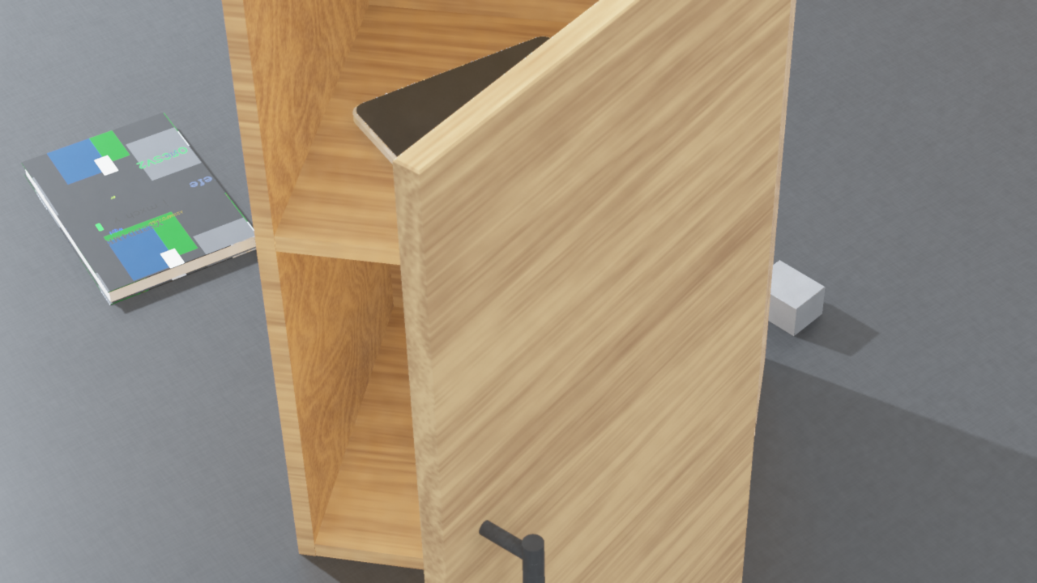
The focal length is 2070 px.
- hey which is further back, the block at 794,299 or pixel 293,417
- the block at 794,299
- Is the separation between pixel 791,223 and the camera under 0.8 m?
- no
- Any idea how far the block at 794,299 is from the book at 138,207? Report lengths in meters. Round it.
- 0.5 m
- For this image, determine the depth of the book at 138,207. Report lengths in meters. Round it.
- 1.7 m
